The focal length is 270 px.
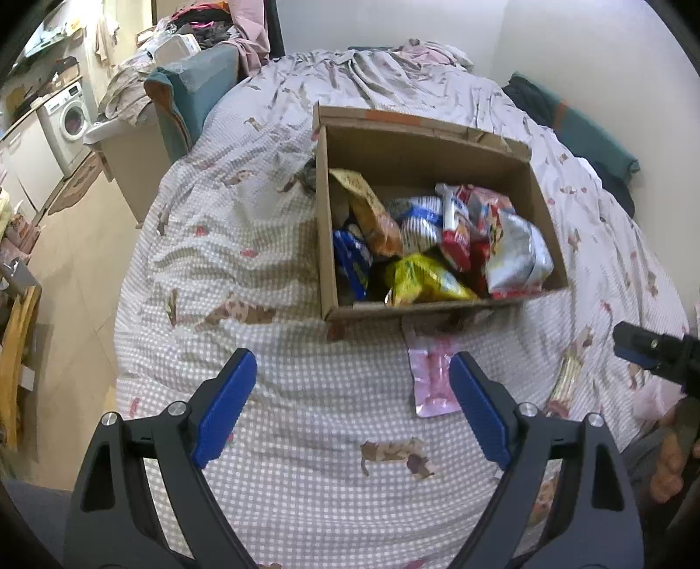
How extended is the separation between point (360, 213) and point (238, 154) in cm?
31.5

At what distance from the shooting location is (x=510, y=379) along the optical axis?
254 millimetres

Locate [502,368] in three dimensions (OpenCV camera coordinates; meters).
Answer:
(0.171, 0.099, 0.260)

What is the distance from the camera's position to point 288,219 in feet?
1.046

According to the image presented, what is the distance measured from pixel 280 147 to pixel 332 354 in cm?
38.2

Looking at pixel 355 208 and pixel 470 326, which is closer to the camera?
pixel 355 208

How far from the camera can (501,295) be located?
217 millimetres

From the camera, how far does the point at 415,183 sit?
0.341m

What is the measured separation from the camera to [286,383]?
22.5 cm

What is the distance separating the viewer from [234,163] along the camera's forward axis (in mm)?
404

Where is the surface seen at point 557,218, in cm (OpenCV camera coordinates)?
(41.0, -12.4, 41.1)

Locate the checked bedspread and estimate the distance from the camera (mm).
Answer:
[271, 350], 234 mm

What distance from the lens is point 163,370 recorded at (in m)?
0.213

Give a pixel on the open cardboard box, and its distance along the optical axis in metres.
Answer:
(326,228), 0.216 metres

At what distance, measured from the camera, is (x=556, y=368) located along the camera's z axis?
262 mm

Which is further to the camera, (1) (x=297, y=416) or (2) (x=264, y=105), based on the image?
(2) (x=264, y=105)

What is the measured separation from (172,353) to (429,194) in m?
0.374

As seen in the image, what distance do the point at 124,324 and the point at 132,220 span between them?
1.104m
